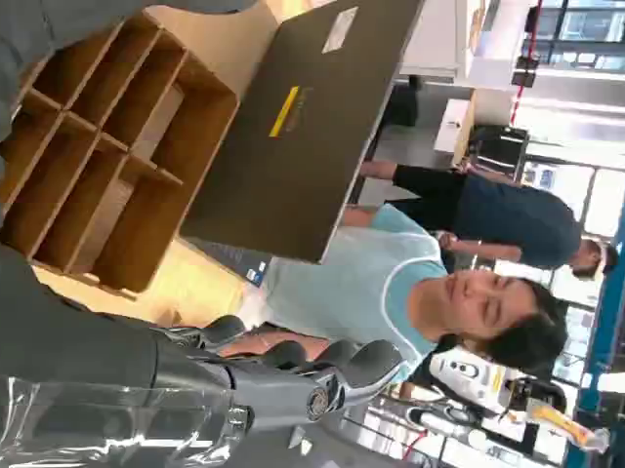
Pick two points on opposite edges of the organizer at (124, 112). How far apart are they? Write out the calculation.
Real span ≈ 20.2 cm
Opposite edges: (46, 266), (162, 27)
Apparent span = √((162 − 46)² + (266 − 27)²) = 266 px
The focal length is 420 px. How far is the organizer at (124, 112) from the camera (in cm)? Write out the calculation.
Depth = focal length × real span / apparent span = 420 × 20.2 / 266 = 31.9 cm
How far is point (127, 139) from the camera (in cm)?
32.7
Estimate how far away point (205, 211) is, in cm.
52.3
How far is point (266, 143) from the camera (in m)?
0.504
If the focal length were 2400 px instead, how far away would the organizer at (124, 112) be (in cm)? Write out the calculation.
Depth = focal length × real span / apparent span = 2400 × 20.2 / 266 = 182.3 cm
